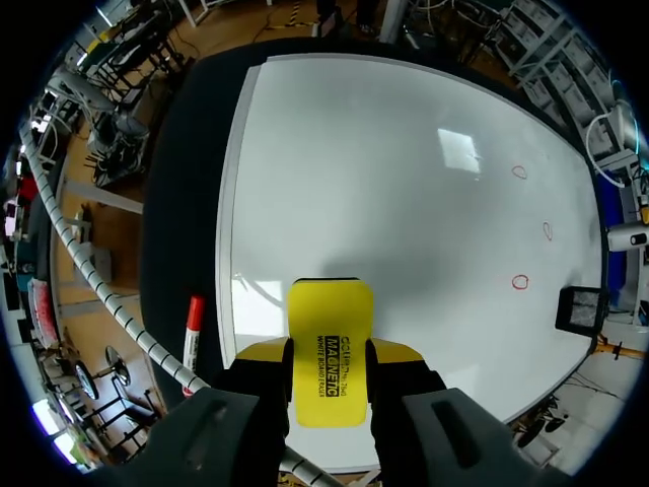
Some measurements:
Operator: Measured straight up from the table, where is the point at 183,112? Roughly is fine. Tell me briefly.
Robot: Its height is 0 cm.
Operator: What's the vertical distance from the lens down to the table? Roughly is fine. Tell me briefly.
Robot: It's 19 cm up.
